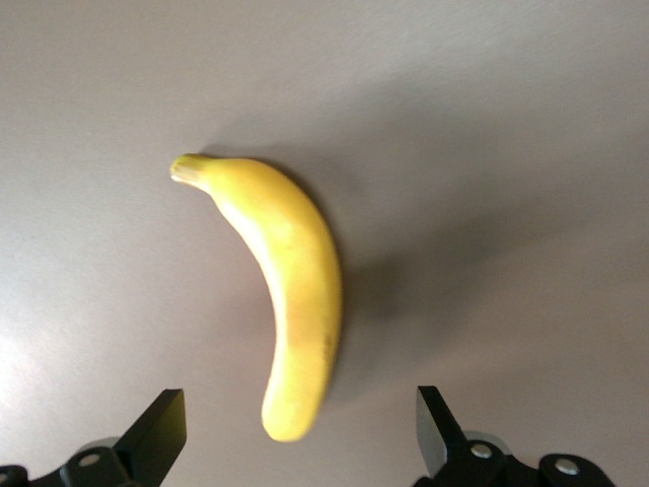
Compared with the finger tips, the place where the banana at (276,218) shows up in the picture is higher.
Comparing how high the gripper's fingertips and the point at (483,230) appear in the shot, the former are lower.
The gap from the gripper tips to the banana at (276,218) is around 8.6 cm.
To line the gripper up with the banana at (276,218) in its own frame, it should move 1.6 cm left and 7.4 cm up.
